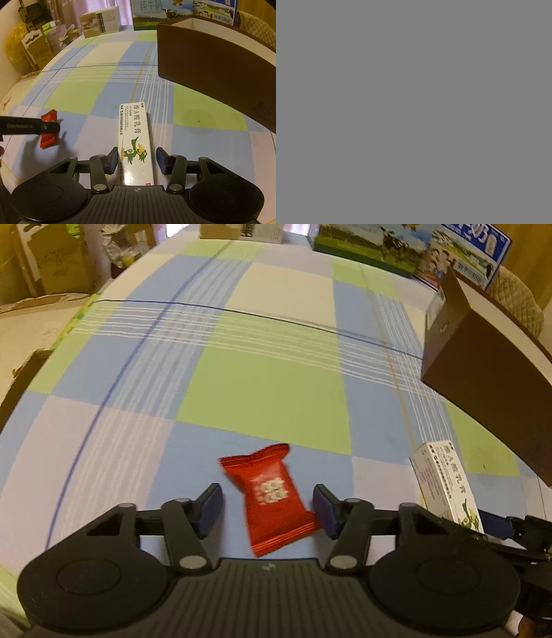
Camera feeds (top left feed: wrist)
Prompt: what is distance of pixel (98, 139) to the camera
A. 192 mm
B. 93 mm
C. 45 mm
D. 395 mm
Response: A

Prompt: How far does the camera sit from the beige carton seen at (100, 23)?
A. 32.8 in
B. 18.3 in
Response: B

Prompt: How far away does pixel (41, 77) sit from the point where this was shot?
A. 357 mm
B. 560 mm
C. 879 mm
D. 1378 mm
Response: A

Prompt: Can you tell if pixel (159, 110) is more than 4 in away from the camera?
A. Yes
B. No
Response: A

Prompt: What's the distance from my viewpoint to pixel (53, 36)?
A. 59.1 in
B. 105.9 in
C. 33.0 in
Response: C

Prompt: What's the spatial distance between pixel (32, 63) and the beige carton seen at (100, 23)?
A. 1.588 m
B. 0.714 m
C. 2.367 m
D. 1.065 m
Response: D

